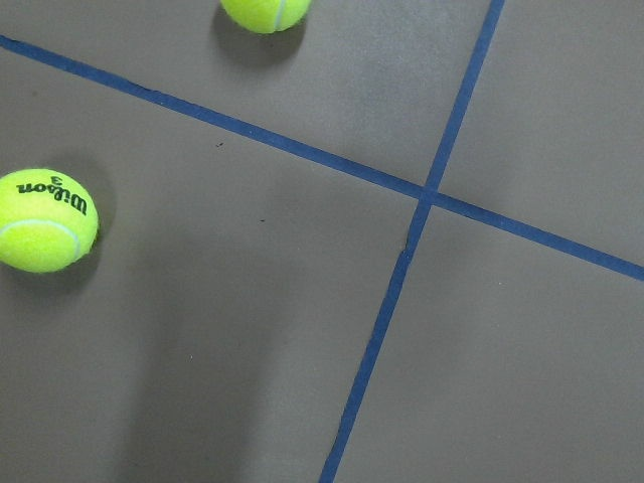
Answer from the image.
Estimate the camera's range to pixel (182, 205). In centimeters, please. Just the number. 34.6
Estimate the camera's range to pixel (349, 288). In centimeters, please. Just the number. 34.5
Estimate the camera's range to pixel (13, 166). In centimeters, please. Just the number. 34.6
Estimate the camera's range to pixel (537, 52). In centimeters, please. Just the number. 35.4
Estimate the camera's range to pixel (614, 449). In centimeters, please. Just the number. 34.3
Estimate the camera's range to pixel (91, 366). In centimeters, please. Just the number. 34.1
